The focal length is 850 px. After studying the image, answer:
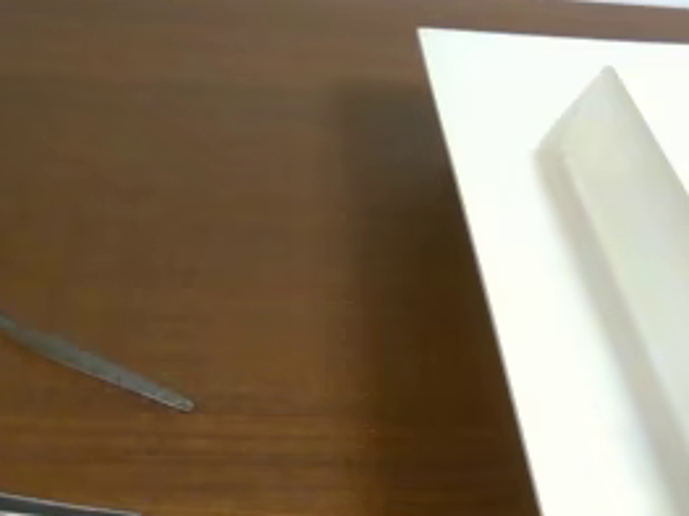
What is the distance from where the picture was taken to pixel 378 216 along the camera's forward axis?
0.398m

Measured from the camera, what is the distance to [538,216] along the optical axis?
0.400 metres

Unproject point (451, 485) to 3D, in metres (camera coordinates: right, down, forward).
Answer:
(0.035, 0.076, 0.283)

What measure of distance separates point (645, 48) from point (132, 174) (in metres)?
0.257

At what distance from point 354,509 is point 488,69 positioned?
0.241m

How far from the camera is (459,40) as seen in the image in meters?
0.434

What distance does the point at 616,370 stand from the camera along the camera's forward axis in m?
0.330

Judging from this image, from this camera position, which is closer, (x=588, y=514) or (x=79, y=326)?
(x=588, y=514)

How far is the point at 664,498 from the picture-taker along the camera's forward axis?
0.939ft

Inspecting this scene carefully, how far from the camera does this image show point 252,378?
0.310m

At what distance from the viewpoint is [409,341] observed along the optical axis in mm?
336

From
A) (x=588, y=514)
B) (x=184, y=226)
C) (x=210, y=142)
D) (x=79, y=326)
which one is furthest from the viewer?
(x=210, y=142)

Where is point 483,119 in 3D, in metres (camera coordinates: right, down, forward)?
(0.062, -0.063, 0.407)

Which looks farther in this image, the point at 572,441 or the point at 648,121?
the point at 648,121

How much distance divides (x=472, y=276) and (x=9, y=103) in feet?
0.843

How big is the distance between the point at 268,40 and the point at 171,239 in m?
0.205

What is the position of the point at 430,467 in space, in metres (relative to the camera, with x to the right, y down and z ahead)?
(0.029, 0.071, 0.288)

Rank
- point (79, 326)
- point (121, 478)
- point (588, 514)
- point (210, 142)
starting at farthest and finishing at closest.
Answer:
point (210, 142) > point (79, 326) > point (121, 478) > point (588, 514)

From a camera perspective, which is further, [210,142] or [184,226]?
[210,142]

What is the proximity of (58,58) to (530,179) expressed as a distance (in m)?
0.270

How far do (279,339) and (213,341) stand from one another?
0.083 feet

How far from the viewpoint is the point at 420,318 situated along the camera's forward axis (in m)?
0.348

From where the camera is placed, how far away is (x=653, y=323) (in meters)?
0.348
